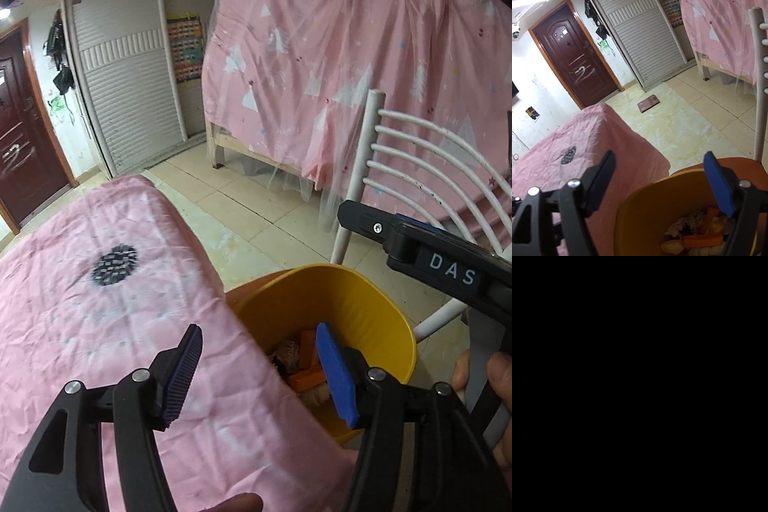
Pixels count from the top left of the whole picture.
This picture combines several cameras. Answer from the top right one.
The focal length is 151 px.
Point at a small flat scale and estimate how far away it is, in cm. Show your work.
Position in the image: (648, 104)
Edges: (638, 109), (657, 98)
Size in pixels = √((657 - 638)² + (109 - 98)²) = 22 px
Physical size ≈ 26.9 cm
Depth = focal length × physical size / size in pixels = 151 × 26.9 / 22 = 184.6 cm
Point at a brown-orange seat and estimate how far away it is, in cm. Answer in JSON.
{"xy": [742, 165], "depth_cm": 41.0}
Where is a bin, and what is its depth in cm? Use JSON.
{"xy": [632, 207], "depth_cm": 24.6}
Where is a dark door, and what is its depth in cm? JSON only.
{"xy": [571, 55], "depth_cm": 213.5}
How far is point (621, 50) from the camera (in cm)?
177.5
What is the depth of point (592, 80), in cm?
245.2
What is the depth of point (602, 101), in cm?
265.9
